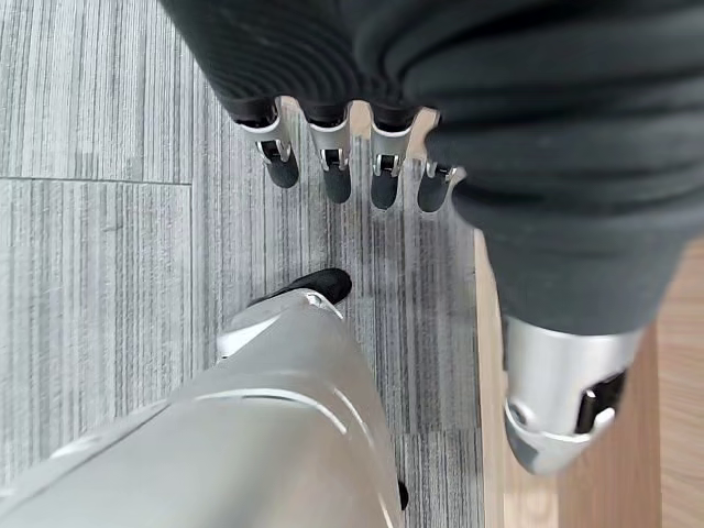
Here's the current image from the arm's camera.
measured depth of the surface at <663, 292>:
2.2 inches
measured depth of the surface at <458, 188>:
2.6 inches
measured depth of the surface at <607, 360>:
2.6 inches
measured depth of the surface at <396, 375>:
24.6 inches
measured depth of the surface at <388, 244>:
24.9 inches
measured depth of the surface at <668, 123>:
1.7 inches
